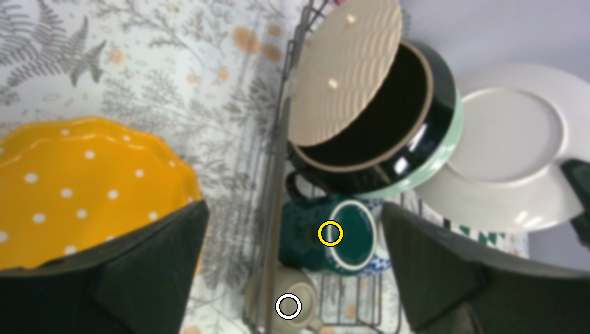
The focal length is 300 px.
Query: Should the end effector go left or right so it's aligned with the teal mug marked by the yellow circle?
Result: Measured against the claw, the teal mug marked by the yellow circle lies right.
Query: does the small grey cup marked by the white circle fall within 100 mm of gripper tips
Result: no
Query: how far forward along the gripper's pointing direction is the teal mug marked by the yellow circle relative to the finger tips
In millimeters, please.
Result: The approach-axis offset between the TCP and the teal mug marked by the yellow circle is 55 mm.
